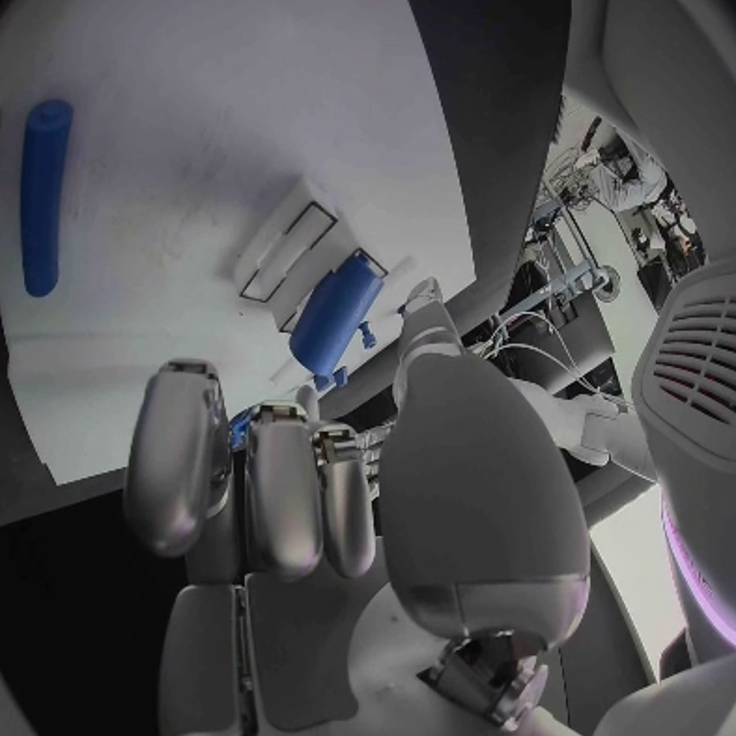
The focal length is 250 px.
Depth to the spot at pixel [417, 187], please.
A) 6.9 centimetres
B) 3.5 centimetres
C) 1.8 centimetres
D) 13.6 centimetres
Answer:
D
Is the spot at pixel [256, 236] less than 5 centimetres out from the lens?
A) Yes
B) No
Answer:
B
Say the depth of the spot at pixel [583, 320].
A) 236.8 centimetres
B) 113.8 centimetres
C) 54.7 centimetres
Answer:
B
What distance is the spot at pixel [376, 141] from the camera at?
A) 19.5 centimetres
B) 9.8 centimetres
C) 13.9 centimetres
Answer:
B
